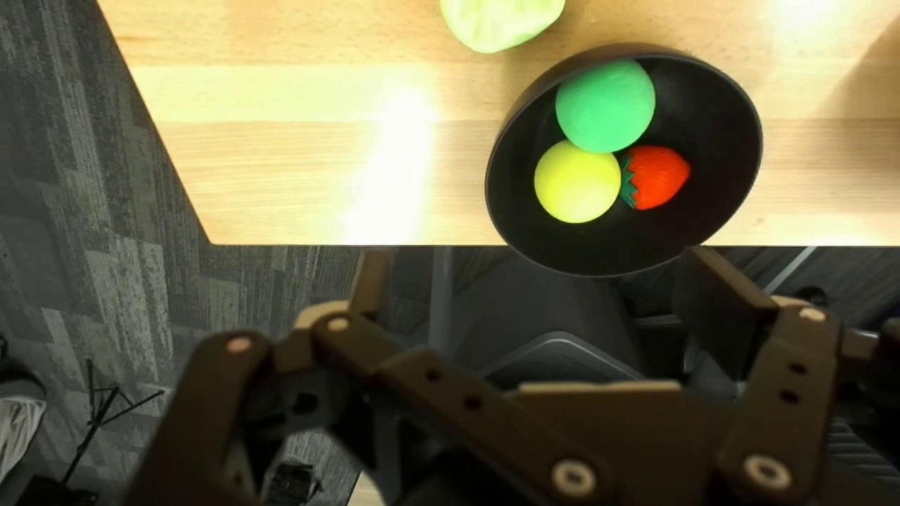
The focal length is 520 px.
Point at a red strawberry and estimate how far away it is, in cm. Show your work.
Location: (659, 177)
Opposite edges: (628, 180), (690, 171)
Size in the image = √((690 − 628)² + (180 − 171)²) = 63 px
Actual size ≈ 4.1 cm
Distance from the camera = focal length × actual size ÷ size in the image = 520 × 4.1 ÷ 63 = 33.8 cm
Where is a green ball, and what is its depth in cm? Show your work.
Location: (605, 105)
Opposite edges: (588, 69), (627, 146)
Size in the image = √((627 − 588)² + (146 − 69)²) = 86 px
Actual size ≈ 5.3 cm
Distance from the camera = focal length × actual size ÷ size in the image = 520 × 5.3 ÷ 86 = 32.0 cm
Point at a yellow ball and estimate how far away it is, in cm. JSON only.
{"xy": [576, 183], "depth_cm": 33.6}
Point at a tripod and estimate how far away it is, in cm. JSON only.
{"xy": [91, 433], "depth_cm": 211.1}
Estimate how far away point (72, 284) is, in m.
1.627
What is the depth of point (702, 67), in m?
0.272
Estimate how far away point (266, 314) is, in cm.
163.0
